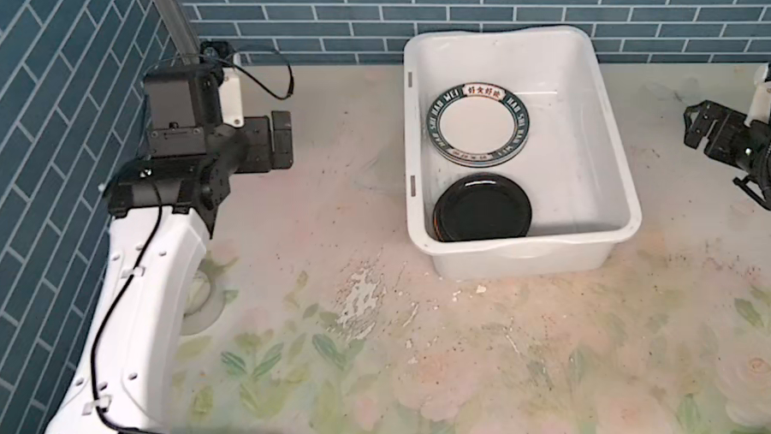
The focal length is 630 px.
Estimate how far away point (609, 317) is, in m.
0.918
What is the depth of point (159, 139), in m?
0.574
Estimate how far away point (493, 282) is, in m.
0.950
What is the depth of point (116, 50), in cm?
98.8
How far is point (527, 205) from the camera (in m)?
0.990
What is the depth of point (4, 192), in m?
0.752
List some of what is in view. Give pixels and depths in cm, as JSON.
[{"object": "green rimmed white plate", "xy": [474, 124], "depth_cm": 111.7}]
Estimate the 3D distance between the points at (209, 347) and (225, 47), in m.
0.454
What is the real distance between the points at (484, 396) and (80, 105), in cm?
69.8
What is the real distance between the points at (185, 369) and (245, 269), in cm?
15.8
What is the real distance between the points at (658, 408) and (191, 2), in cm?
101.6
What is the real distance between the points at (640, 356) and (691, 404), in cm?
8.6
